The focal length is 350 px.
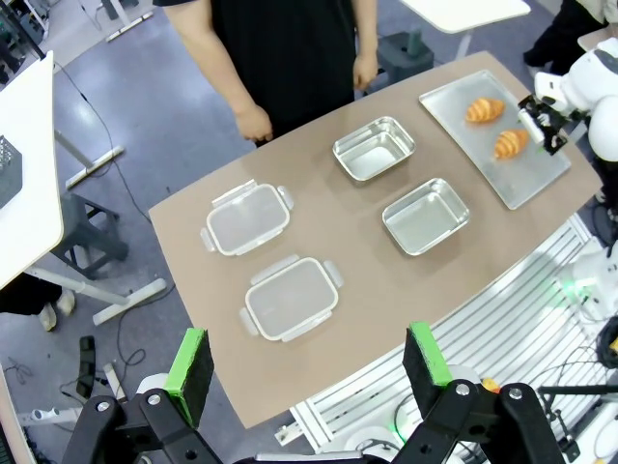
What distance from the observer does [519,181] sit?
2.673 ft

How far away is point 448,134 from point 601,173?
1.754m

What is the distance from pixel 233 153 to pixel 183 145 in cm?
34.1

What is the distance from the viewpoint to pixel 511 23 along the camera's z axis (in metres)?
2.260

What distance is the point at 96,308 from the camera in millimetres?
1737

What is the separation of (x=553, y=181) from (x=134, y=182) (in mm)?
2115

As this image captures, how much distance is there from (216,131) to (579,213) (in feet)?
7.520

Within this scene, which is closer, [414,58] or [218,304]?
[218,304]

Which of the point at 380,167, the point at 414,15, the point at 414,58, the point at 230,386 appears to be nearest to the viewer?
the point at 230,386

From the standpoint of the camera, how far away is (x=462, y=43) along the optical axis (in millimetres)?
1316

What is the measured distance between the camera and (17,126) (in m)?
1.075

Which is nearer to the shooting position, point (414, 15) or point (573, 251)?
point (573, 251)

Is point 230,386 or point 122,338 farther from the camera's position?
point 122,338

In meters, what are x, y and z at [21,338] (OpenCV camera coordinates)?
(-1.907, 0.674, 1.694)

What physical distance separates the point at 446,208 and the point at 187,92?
2021 millimetres

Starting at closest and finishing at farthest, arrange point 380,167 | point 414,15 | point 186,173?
1. point 380,167
2. point 186,173
3. point 414,15

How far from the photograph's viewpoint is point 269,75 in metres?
0.823

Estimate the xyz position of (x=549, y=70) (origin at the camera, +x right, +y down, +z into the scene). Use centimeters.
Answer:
(183.0, -126.7, 199.2)

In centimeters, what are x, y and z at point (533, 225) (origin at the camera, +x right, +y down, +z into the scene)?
(57.7, -3.0, 77.3)

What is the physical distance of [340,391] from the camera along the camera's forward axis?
816 millimetres

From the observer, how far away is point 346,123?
2.972 ft

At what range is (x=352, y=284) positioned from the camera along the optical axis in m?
0.763

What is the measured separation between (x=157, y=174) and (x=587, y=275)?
2.144m
